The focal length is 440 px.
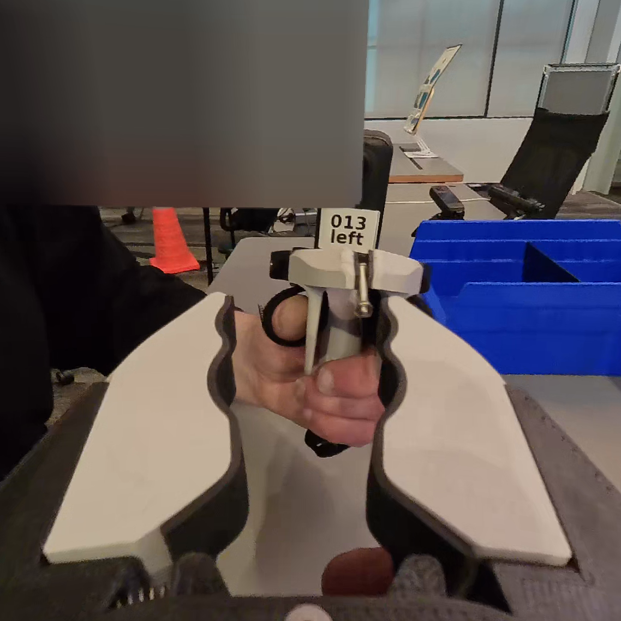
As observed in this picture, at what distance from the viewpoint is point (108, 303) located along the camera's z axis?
435 mm

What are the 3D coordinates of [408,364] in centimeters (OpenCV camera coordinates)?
(2.2, 1.2, 9.9)

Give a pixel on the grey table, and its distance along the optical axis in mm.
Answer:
(606, 419), 369 mm

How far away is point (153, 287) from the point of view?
44.8cm

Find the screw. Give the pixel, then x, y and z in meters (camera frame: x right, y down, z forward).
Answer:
[362, 288], at (0.018, -0.008, 0.158)

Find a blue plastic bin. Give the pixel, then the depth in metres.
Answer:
(606,329), 0.396 metres

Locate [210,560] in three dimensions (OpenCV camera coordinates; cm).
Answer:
(-1.4, 3.5, 6.0)

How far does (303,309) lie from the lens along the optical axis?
0.215 m

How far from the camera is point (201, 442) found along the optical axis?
7.8cm

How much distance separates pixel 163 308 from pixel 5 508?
0.378 m

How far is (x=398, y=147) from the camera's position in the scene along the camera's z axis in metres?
2.883

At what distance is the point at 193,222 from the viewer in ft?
13.110

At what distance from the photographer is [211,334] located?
0.107 m

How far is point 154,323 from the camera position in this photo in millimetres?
423
